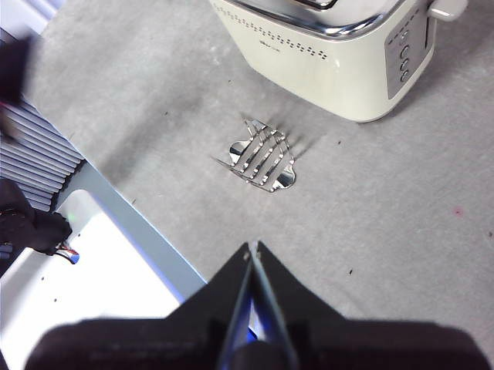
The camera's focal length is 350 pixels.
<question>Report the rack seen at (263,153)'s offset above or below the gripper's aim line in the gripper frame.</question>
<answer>0.065 meters down</answer>
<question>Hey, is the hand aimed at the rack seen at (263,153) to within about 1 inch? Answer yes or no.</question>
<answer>No</answer>
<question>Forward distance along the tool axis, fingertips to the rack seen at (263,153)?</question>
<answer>About 0.367 meters</answer>
